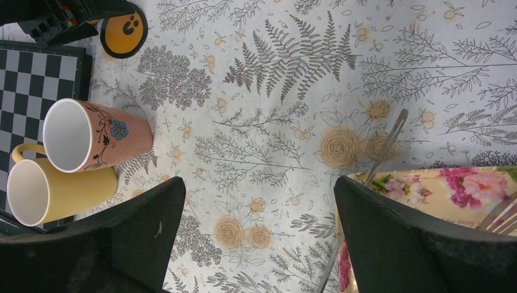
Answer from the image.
What is the distance that the fingertips are from the pinkish ceramic mug? [inches]
8.6 inches.
Along the approach vector, what's the offset from the TCP to the round orange smiley-face coaster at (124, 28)? [inches]
12.0 inches.
How far do I need to slide sideways to line up with the round orange smiley-face coaster? [inches]
8.0 inches left.
